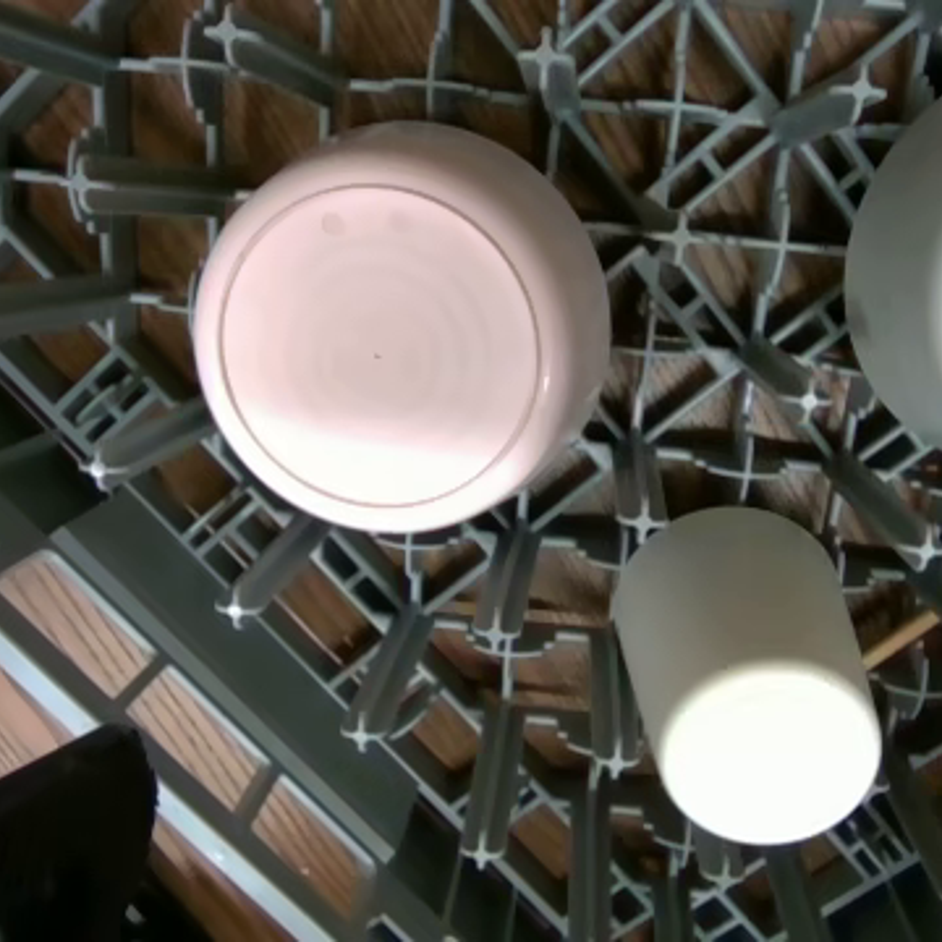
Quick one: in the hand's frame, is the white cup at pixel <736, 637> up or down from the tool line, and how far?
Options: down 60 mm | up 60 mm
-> down 60 mm
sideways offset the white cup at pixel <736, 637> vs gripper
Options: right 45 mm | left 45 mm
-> right 45 mm
